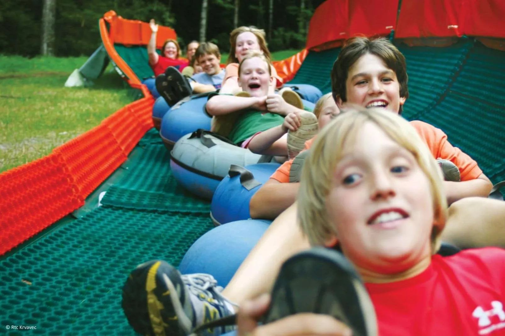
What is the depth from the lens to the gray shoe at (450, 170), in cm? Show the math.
Edges: (436, 159), (459, 181)
Actual span parallel to the image plane ≈ 11.6 cm
Apparent span = √((459 − 436)² + (181 − 159)²) = 32 px
Focal length ≈ 530 px
Distance from the camera = focal length × actual span ÷ apparent span = 530 × 11.6 ÷ 32 = 192.1 cm
